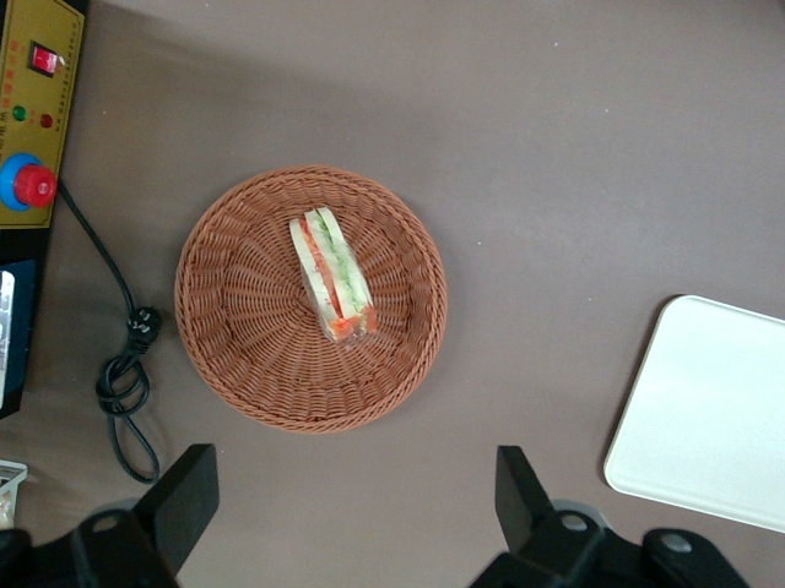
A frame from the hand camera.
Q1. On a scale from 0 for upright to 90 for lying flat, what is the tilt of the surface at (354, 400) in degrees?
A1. 34

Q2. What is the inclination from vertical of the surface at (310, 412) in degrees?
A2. 32

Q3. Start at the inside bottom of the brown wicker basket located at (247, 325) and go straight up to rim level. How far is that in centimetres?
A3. 4.3

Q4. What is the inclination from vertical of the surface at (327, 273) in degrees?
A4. 47

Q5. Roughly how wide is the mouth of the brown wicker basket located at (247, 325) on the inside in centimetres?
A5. 27.5

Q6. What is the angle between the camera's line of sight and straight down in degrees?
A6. 8

